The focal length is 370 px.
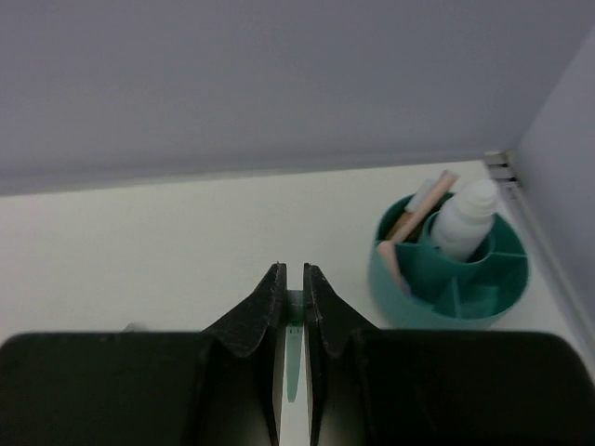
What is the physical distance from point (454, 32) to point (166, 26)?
0.320 m

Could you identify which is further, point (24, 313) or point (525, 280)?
point (24, 313)

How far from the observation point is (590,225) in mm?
444

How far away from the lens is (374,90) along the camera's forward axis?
18.55 inches

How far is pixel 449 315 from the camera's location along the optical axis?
1.112ft

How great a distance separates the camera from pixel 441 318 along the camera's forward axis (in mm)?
319

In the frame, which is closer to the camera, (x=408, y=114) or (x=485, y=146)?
(x=408, y=114)

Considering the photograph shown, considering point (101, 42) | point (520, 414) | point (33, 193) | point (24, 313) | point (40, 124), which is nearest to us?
point (520, 414)

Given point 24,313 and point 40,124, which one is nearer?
point 24,313

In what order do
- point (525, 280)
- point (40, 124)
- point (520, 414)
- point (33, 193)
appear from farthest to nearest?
point (33, 193)
point (40, 124)
point (525, 280)
point (520, 414)

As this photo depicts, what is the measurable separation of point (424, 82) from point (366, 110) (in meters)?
0.080

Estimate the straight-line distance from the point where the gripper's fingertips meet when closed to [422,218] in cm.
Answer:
27.1

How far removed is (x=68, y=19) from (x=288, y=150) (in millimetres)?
303

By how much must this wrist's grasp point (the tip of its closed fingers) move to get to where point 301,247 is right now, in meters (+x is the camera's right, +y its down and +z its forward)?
(0.009, 0.013, 0.321)

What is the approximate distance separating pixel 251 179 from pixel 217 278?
0.163 meters

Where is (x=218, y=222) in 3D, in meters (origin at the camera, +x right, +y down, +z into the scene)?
(-0.102, 0.001, 0.497)

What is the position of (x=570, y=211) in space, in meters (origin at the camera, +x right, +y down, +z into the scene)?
(0.361, -0.013, 0.473)

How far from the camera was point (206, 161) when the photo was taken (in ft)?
1.818

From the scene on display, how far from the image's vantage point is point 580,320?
0.426m

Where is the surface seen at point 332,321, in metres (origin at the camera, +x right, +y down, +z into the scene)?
(0.009, 0.024, 0.087)

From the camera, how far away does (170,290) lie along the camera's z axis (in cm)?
44.0

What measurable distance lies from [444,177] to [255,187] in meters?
0.265

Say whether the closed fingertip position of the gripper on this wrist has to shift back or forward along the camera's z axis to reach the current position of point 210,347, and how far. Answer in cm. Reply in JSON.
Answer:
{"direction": "back", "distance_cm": 10.9}

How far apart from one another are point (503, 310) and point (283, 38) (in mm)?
355

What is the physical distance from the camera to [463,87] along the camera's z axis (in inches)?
18.80

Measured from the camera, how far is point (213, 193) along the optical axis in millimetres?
526

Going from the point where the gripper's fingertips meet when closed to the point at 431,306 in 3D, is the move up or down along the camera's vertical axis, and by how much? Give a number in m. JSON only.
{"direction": "down", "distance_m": 0.069}
